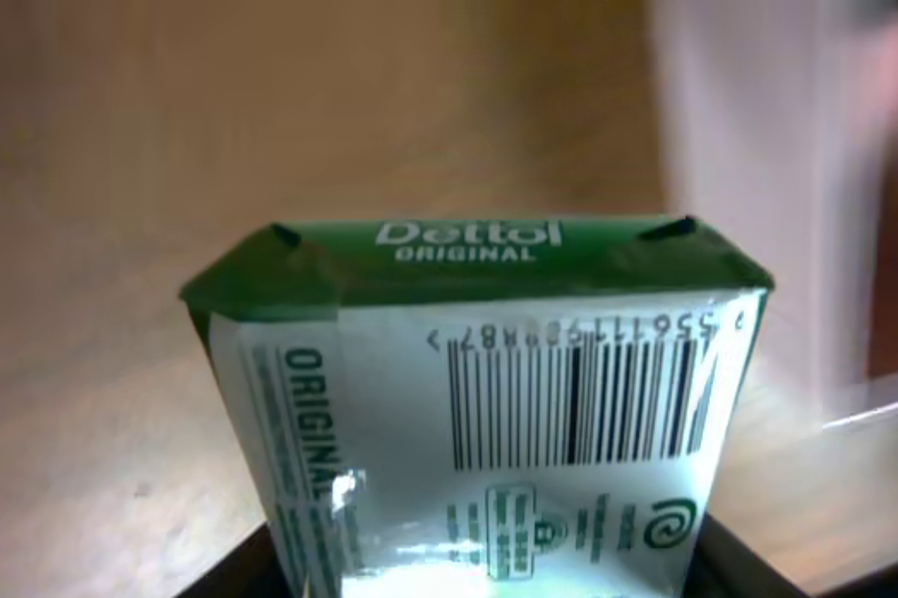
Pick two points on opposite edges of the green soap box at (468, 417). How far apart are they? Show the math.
Real size ≈ 5.0 cm
Opposite edges: (228, 417), (729, 417)
Size in pixels = 729 - 228 = 501 px
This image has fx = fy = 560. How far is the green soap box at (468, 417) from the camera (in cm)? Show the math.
Depth = focal length × real size / size in pixels = 560 × 5.0 / 501 = 5.6 cm
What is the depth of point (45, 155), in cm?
18.4
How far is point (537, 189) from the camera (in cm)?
22.0
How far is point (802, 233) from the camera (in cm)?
24.9
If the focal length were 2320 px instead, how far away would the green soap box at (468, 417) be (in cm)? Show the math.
Depth = focal length × real size / size in pixels = 2320 × 5.0 / 501 = 23.2 cm
